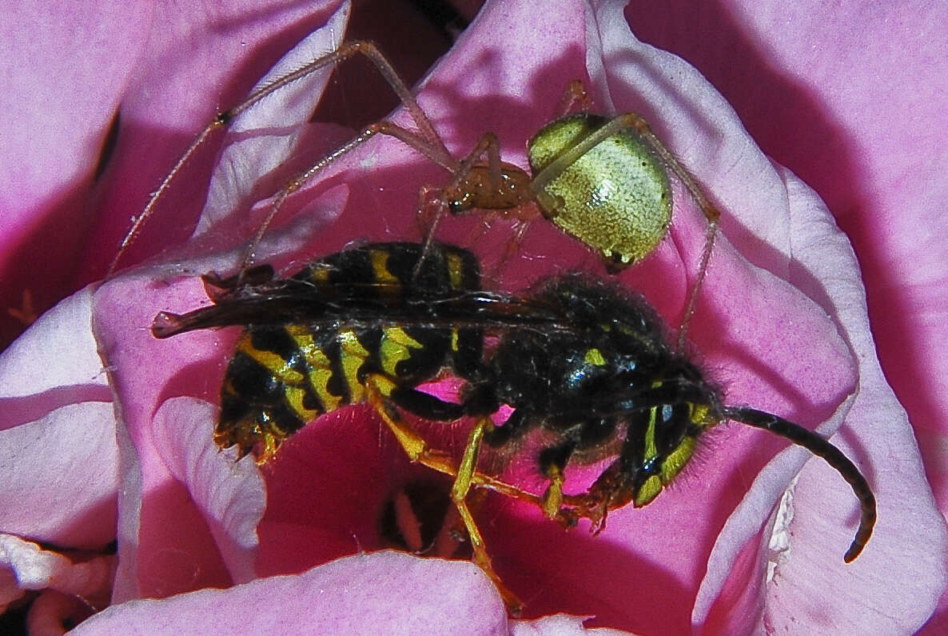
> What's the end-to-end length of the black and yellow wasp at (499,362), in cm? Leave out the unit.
1.8
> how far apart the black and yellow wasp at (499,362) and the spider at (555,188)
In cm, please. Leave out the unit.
0.8
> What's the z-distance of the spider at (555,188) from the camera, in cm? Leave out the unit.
6.0
